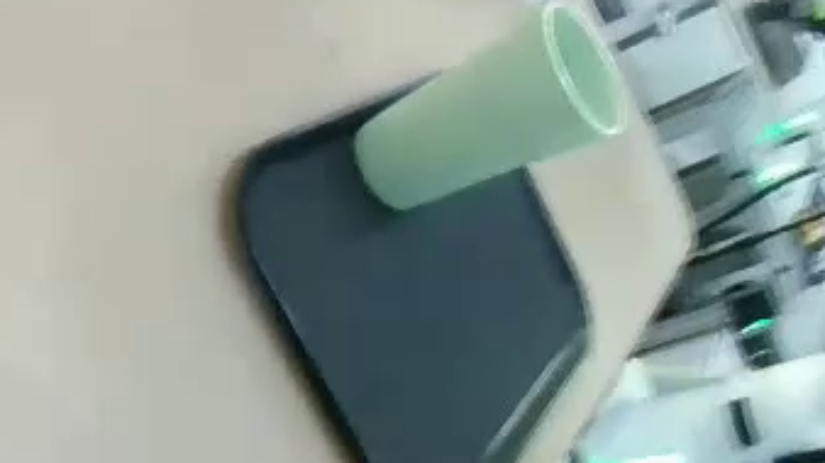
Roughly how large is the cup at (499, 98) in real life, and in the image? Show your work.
True span ≈ 17.4 cm
Edges: (356, 151), (610, 58)
Apparent span = sqrt((610 - 356)^2 + (151 - 58)^2) = 270 px
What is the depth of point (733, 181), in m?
2.61
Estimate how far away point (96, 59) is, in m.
0.42
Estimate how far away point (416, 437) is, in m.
0.54
